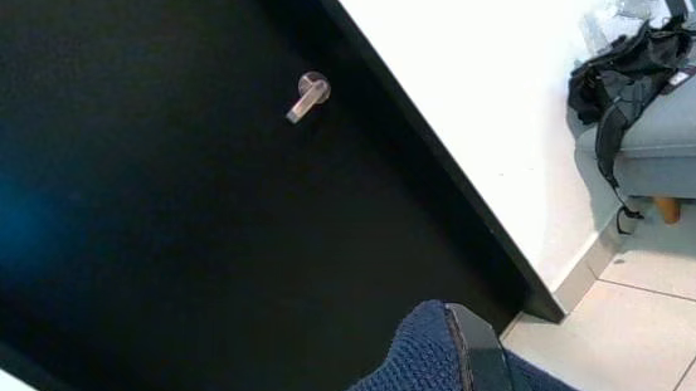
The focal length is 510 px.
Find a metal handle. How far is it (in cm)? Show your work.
Location: (305, 96)
Endpoints: (304, 116), (319, 73)
Span in pixels = sqrt((319 - 304)^2 + (116 - 73)^2) = 46 px
Actual span ≈ 9.6 cm
Depth = focal length * actual span / span in pixels = 510 * 9.6 / 46 = 106.4 cm
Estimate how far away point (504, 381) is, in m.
0.083
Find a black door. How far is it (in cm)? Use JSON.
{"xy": [189, 185], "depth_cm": 96.3}
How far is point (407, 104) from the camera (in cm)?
103.2
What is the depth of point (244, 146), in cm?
100.9
